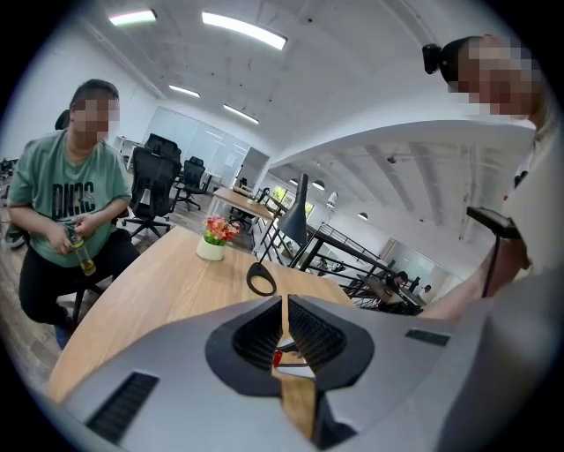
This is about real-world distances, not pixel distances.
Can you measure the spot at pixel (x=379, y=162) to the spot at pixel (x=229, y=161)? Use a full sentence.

The Euclidean distance from the spot at pixel (x=379, y=162) to the spot at pixel (x=229, y=161) measures 4.87 meters.

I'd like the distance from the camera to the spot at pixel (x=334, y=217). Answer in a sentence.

The distance from the camera to the spot at pixel (x=334, y=217) comes out to 6.13 meters.

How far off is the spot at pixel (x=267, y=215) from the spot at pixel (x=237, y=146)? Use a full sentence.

The spot at pixel (x=237, y=146) and the spot at pixel (x=267, y=215) are 3.88 meters apart.

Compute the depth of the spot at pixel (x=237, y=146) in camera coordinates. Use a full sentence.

The camera is separated from the spot at pixel (x=237, y=146) by 4.33 meters.

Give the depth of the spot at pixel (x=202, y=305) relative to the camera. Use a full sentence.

The camera sees the spot at pixel (x=202, y=305) at a depth of 0.33 meters.

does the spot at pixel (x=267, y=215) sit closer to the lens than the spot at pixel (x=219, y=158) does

yes

